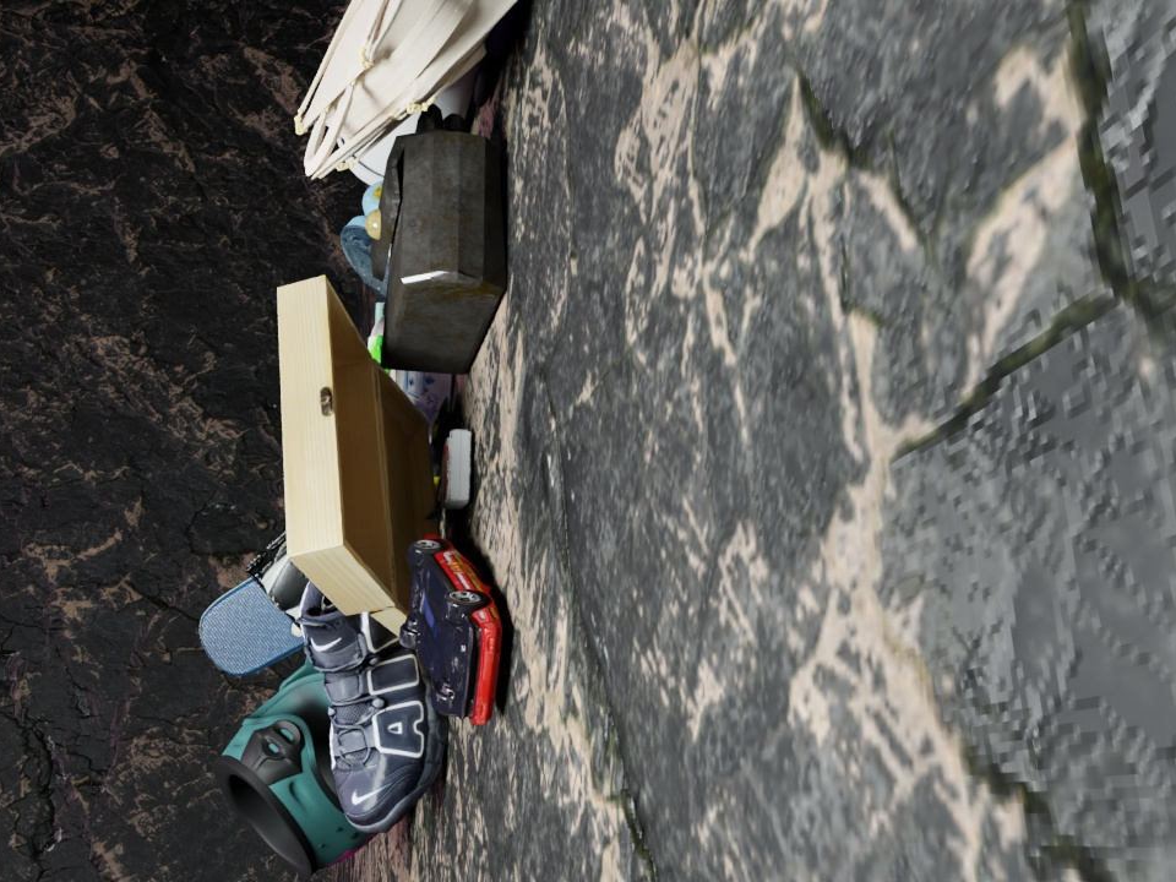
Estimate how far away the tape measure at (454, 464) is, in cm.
95.5
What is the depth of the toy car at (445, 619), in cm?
80.6
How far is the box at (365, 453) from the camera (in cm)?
95.2
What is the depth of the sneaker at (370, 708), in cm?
96.9
